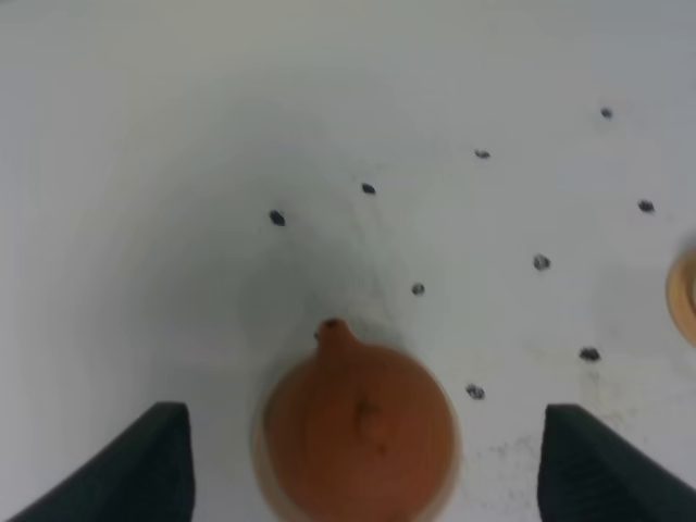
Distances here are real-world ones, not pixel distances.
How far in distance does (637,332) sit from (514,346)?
0.235ft

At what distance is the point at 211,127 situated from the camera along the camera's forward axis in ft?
1.365

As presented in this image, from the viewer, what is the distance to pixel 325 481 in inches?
11.65

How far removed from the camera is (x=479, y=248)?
39.3 cm

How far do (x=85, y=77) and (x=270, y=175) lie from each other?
13.8cm

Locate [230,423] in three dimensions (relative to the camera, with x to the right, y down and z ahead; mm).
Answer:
(-61, 87, 348)

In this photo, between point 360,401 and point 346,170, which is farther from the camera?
point 346,170

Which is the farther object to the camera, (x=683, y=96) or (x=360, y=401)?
(x=683, y=96)

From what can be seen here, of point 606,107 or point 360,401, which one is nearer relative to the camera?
point 360,401

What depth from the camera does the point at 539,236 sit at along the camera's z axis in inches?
15.66

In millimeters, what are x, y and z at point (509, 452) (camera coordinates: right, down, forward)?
(85, 103, 350)

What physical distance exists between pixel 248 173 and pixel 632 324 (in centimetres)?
24.1

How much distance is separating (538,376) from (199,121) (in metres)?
0.254

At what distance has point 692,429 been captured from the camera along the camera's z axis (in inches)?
14.17

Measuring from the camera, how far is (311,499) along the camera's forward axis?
30.3 cm

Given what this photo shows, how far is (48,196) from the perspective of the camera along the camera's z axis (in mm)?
392

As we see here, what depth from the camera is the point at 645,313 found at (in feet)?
1.255

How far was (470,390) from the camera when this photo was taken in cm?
36.0

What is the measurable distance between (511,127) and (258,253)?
18.2 centimetres

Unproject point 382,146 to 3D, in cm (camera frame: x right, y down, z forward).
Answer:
(2.2, -7.0, 41.7)

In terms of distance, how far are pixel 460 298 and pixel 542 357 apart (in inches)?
2.15
